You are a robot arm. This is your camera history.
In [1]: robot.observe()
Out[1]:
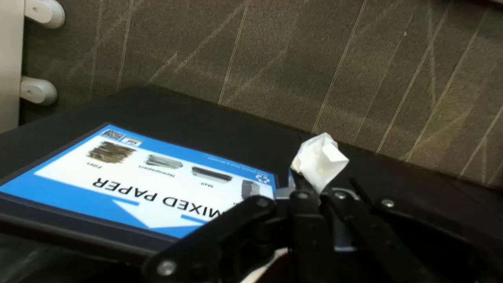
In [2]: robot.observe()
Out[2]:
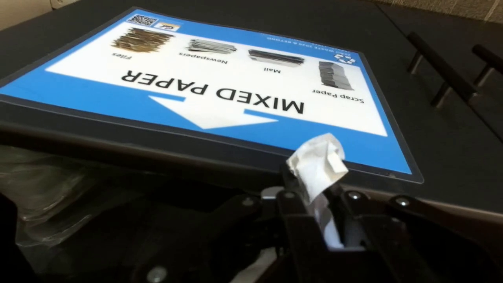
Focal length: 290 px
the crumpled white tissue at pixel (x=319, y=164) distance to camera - 14.8 centimeters.
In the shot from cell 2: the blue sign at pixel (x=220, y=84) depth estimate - 23.3 centimeters.
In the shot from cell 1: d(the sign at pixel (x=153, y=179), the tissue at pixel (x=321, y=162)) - 25.1 centimeters.
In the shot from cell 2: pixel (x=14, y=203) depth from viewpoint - 26.4 centimeters.
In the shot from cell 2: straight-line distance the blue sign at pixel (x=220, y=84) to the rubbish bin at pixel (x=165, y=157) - 8.8 centimeters.
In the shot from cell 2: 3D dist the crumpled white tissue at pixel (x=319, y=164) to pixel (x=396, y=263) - 6.7 centimeters.
